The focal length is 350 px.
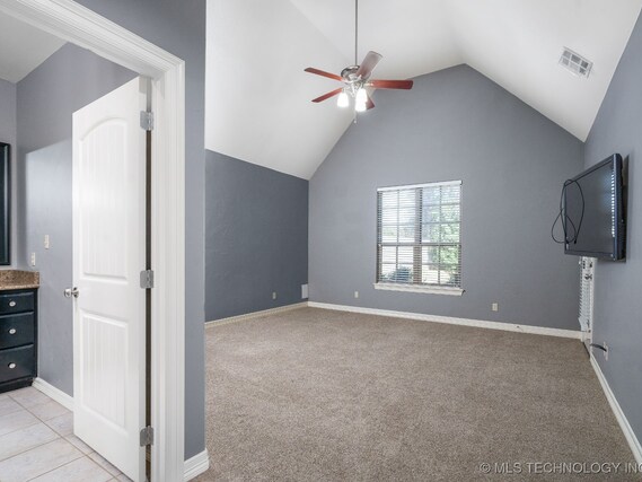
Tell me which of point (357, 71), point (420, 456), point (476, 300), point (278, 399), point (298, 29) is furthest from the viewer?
point (476, 300)

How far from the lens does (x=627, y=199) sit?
7.17ft

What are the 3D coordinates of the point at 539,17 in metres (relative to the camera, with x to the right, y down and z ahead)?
(1.70, -1.73, 2.68)

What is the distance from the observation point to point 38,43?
2.61m

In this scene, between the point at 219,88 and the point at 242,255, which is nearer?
the point at 219,88

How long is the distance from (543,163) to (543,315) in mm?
2124

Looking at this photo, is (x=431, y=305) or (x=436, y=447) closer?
(x=436, y=447)

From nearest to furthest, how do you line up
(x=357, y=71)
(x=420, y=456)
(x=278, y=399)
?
1. (x=420, y=456)
2. (x=278, y=399)
3. (x=357, y=71)

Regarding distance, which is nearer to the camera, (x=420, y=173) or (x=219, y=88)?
(x=219, y=88)

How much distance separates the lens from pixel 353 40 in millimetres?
4669

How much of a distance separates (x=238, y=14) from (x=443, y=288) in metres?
4.63

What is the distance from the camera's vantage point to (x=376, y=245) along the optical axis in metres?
6.23

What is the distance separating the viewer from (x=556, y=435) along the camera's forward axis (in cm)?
219

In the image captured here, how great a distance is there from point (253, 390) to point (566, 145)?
4.99 m

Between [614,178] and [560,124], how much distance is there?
2963mm

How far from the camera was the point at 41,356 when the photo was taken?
290 cm

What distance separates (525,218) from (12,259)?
6.02 metres

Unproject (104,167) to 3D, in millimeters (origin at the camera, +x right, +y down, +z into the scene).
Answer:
(-1213, -411, 1958)

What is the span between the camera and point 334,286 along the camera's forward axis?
21.9 ft

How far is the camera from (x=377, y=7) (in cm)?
387

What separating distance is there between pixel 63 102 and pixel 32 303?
164cm

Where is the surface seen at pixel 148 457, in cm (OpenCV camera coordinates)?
(-88, 111, 179)

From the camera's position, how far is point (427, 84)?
5755mm
